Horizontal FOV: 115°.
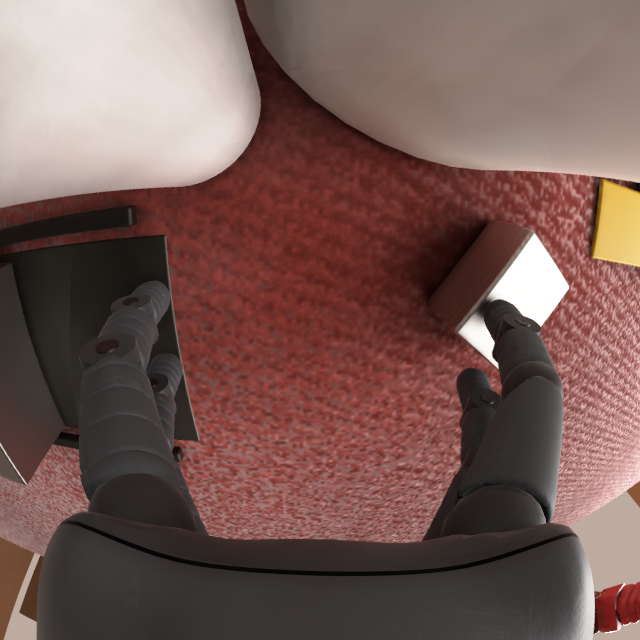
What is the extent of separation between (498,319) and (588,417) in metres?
0.260

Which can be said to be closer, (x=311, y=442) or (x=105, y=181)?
(x=105, y=181)

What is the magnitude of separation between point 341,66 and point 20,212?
179 mm

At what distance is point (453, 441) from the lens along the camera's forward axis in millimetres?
210

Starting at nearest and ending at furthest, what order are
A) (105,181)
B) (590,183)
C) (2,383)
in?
(105,181) < (2,383) < (590,183)

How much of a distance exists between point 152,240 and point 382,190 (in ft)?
0.361

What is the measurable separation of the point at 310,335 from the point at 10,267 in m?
0.181

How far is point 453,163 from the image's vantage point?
11.6cm

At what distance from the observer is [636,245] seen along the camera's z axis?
0.145 m

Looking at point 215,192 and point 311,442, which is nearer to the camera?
point 215,192

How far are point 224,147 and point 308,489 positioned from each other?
0.725 feet

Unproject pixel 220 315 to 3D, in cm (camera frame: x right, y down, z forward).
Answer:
(-4.9, -0.2, 15.2)

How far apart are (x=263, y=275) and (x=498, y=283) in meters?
0.107

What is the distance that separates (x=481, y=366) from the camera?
0.602 ft

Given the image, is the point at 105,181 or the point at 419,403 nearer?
the point at 105,181

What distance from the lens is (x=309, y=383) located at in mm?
174

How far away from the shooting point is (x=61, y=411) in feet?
0.545

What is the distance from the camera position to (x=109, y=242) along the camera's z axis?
13.0 centimetres

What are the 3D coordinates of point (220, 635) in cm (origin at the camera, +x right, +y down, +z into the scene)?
(-0.9, 2.9, 1.8)

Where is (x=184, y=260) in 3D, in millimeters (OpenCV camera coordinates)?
(-64, -28, 139)

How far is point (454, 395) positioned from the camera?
0.190m

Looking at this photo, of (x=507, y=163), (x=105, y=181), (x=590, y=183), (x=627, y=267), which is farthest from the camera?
(x=627, y=267)

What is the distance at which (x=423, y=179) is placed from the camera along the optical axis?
0.135 meters
